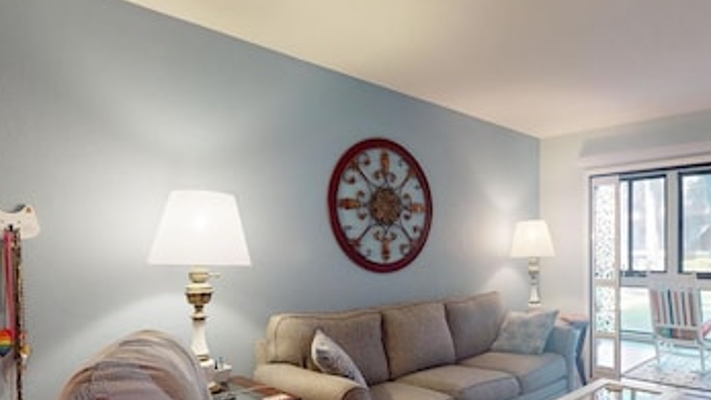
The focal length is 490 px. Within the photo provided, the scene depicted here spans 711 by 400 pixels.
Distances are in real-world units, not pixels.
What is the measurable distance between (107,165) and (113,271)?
49cm

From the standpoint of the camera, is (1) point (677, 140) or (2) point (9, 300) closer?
(2) point (9, 300)

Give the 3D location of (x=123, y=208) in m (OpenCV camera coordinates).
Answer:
(-1.02, 0.06, 2.59)

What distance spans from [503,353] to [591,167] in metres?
1.98

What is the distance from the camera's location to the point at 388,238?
3541 mm

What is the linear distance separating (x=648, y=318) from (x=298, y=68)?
4.56 meters

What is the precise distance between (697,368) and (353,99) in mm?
4112

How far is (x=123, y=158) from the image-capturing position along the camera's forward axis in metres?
2.61

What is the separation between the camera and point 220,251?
2.31 m

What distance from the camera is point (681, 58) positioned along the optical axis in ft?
8.77

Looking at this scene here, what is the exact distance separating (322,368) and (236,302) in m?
0.68

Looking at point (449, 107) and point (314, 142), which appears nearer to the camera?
point (314, 142)

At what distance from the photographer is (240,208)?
2938 mm

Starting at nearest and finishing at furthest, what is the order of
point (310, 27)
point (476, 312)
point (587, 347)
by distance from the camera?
point (310, 27)
point (476, 312)
point (587, 347)

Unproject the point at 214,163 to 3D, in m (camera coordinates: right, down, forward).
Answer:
(-0.70, -0.18, 2.86)

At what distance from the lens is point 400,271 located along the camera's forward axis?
3.58 metres

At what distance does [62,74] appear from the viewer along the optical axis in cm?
250

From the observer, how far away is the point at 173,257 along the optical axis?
2261mm

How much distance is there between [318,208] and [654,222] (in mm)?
3766

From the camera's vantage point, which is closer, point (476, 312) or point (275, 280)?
point (275, 280)

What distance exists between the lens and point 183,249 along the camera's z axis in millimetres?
2272

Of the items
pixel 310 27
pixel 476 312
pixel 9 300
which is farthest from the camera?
pixel 476 312

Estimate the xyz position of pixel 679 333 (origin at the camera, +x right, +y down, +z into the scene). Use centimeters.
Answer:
(312, 128, 411)
